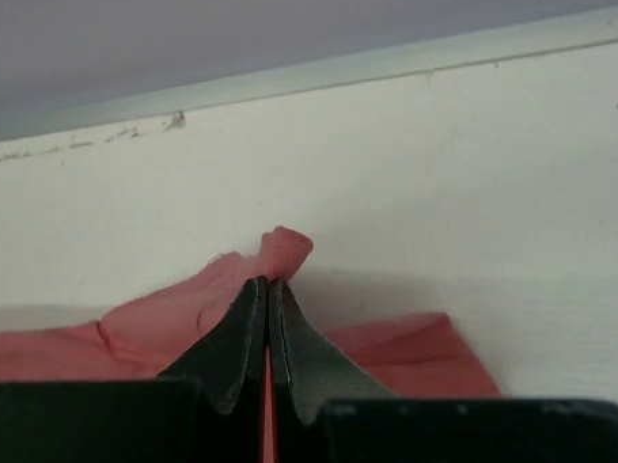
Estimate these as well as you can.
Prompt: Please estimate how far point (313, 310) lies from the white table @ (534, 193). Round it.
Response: Roughly 0.13 meters.

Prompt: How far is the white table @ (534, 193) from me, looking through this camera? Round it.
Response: Somewhere near 0.28 meters.

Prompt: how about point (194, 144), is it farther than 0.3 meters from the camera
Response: Yes.

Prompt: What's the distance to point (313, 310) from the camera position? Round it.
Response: 0.31 meters, roughly.

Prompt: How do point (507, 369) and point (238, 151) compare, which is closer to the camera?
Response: Should be point (507, 369).

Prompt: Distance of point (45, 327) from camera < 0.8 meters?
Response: Yes.

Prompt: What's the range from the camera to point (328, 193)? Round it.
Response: I'd estimate 0.32 meters.

